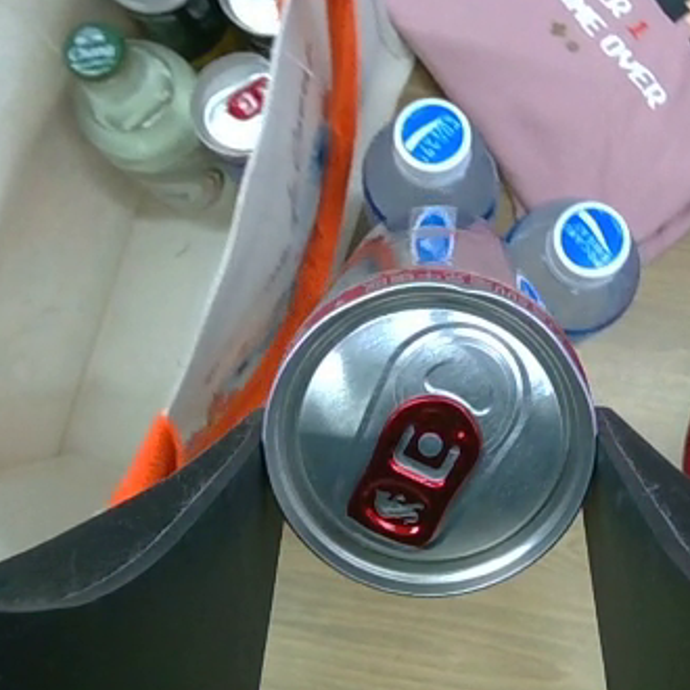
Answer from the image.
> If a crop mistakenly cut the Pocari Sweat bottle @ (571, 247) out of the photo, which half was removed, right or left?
right
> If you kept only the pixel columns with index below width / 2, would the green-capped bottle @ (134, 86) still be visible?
yes
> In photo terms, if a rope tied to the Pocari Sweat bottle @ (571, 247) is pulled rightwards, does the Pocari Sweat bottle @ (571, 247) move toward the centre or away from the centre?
away from the centre
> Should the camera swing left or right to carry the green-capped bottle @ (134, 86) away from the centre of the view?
right
